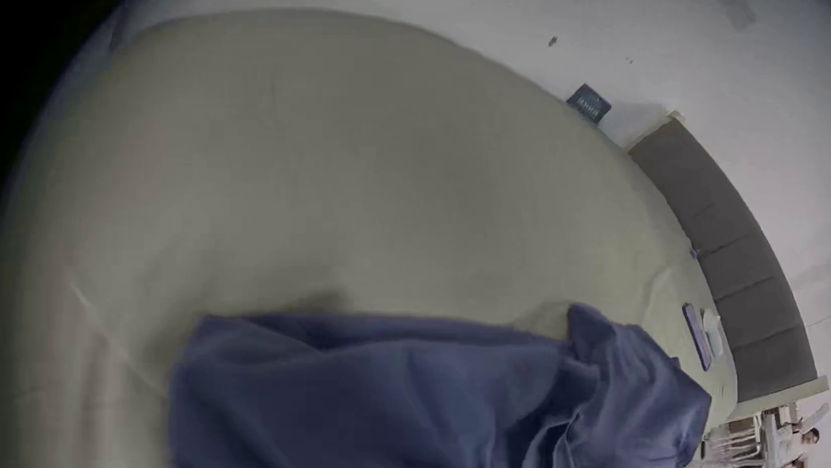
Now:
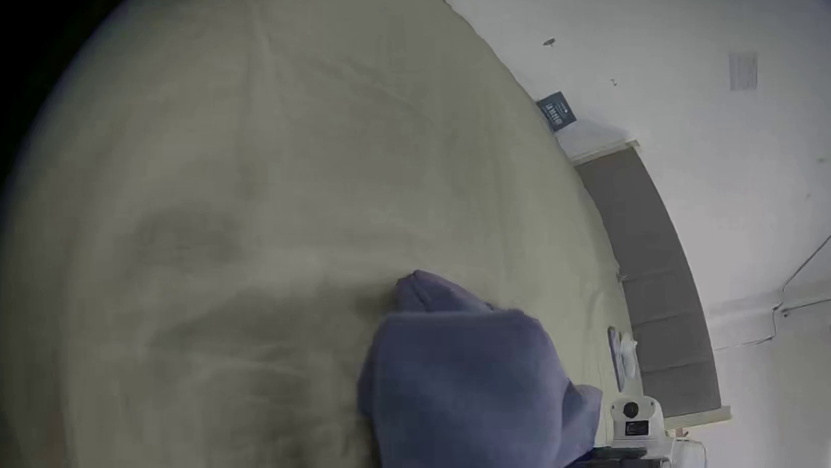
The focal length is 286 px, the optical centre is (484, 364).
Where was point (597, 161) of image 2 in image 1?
[646, 141]
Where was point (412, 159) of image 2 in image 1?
[419, 195]
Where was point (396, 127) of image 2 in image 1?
[403, 176]
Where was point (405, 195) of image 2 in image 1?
[415, 222]
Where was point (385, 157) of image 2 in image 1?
[396, 200]
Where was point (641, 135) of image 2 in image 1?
[678, 105]
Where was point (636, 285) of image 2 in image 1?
[712, 258]
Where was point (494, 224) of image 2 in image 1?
[506, 224]
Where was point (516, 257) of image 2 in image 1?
[535, 246]
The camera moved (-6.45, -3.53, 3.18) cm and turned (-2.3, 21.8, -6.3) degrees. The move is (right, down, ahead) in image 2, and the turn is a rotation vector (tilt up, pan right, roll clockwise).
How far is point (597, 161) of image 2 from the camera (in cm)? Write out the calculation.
In image 1: (646, 141)
Lens distortion: too large to triangulate
Estimated depth ≈ 98.3 cm
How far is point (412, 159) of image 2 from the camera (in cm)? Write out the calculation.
In image 1: (419, 195)
Lens distortion: too large to triangulate
Estimated depth ≈ 12.9 cm
